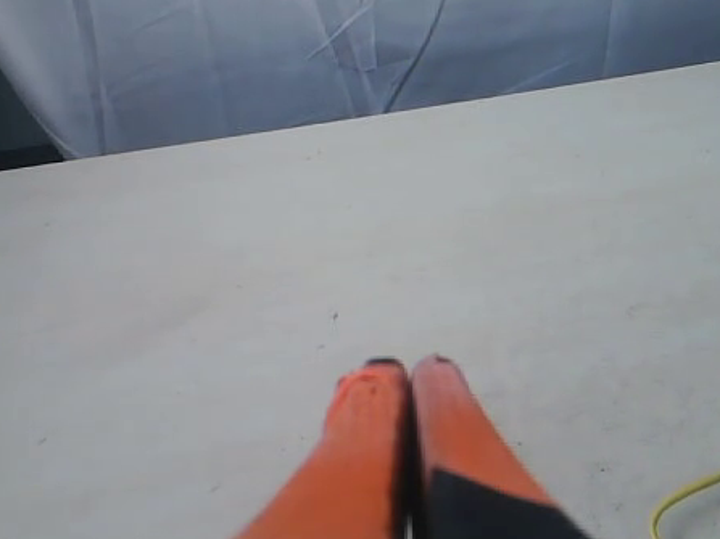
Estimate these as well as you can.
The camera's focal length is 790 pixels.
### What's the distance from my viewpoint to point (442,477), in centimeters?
~8.5cm

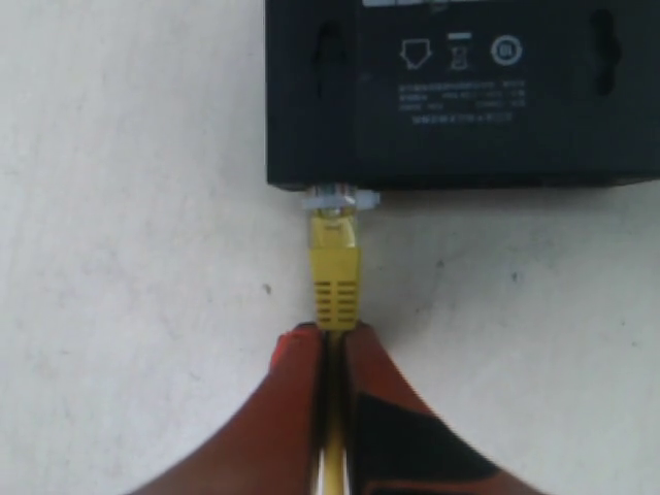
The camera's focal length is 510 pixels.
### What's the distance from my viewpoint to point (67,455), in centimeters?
~14.1cm

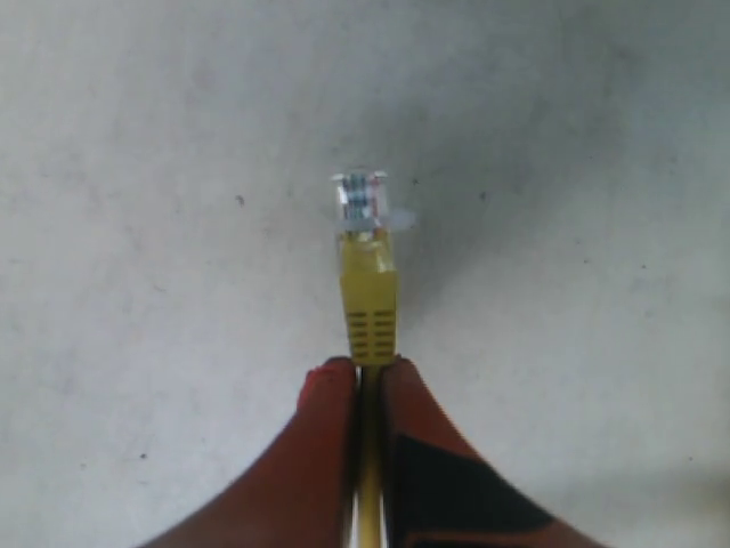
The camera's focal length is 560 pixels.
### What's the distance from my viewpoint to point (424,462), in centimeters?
~7.7cm

